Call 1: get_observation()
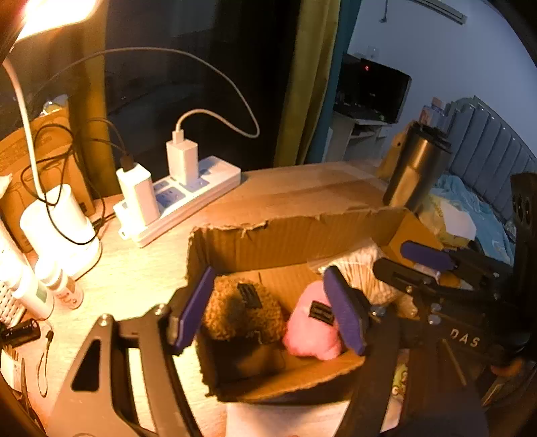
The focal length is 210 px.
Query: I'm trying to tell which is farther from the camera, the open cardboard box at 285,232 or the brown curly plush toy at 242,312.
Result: the open cardboard box
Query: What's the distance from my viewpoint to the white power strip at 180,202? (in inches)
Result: about 9.5 inches
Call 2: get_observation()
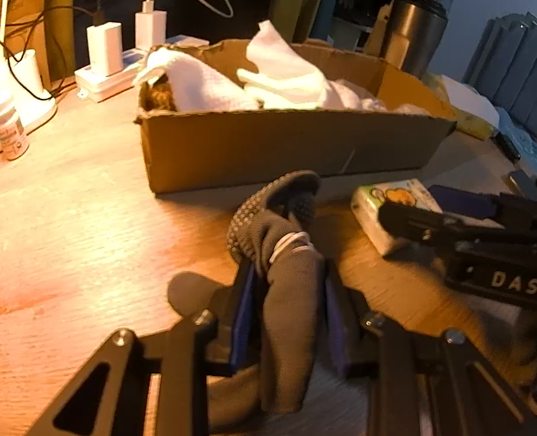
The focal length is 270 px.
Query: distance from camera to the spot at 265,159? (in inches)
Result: about 6.8 inches
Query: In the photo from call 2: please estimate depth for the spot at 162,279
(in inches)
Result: about 5.6 inches
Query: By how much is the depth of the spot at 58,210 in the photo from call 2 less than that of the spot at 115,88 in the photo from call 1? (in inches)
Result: 5.2 inches
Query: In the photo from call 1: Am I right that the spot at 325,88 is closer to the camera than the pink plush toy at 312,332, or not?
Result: no
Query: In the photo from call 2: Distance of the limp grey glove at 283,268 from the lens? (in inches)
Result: about 4.1 inches
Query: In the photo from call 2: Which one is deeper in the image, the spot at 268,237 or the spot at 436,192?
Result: the spot at 436,192
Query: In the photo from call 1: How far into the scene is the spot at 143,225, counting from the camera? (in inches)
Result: about 8.0 inches
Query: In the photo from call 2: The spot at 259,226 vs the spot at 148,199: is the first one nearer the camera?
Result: yes
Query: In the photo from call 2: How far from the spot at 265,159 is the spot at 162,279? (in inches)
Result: about 3.9 inches
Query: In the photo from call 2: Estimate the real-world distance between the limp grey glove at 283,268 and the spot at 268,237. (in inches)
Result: about 0.7 inches
